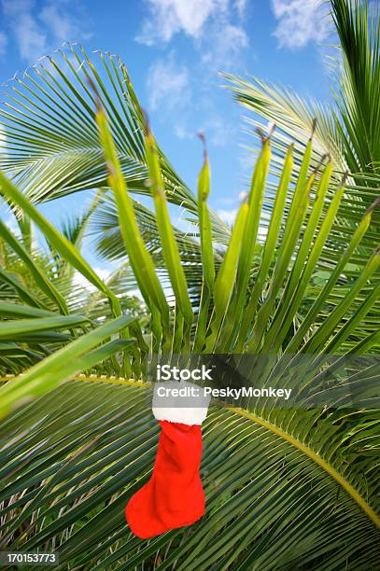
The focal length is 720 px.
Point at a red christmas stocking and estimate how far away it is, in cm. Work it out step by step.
Position in the image: (172, 473)
Opposite edges: (157, 535), (187, 383)
Span in the image = √((187 - 157)² + (535 - 383)²) = 155 px
True span ≈ 40.7 cm
Distance from the camera = focal length × true span / span in the image = 720 × 40.7 / 155 = 189.1 cm
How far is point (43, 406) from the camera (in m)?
2.071
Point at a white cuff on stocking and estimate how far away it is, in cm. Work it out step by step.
Position in the image: (180, 402)
Opposite edges: (153, 396), (207, 408)
Span in the image = √((207 - 153)² + (408 - 396)²) = 55 px
True span ≈ 14.7 cm
Distance from the camera = focal length × true span / span in the image = 720 × 14.7 / 55 = 192.4 cm
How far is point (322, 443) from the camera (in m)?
2.455
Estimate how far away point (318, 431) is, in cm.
242.7
